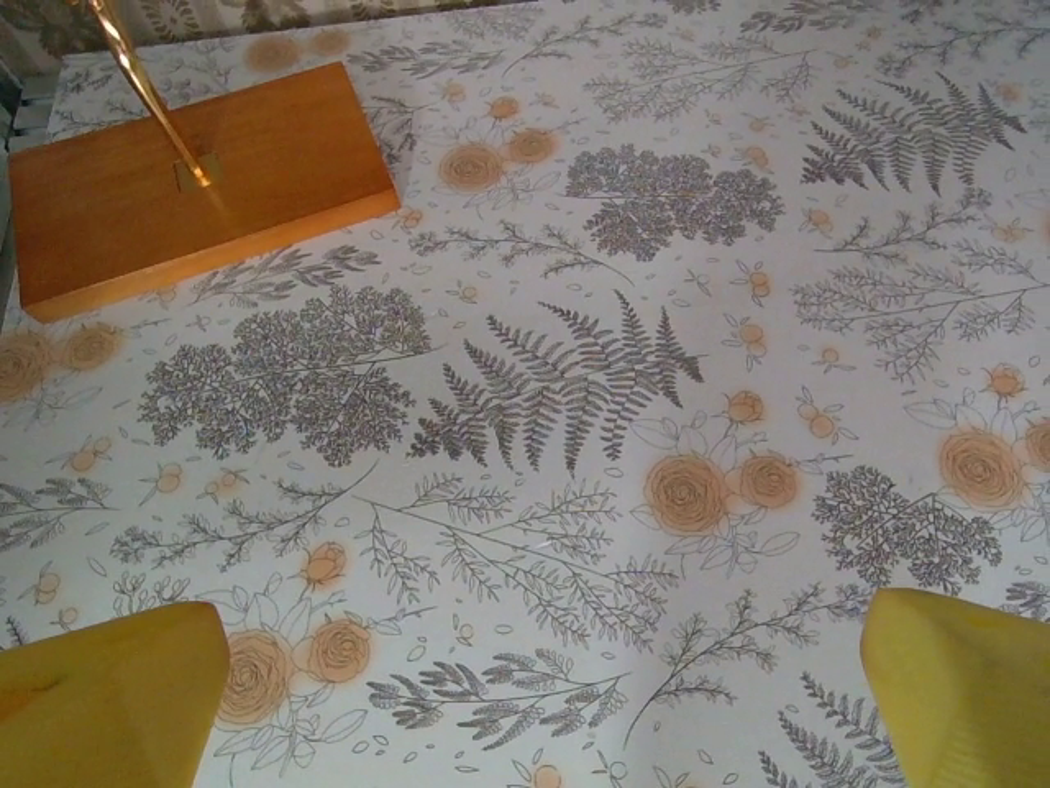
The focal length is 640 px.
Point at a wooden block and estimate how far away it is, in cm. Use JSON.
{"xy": [107, 229], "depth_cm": 36.1}
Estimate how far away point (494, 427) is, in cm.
32.6
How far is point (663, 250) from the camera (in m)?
0.370
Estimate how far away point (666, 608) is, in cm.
28.7
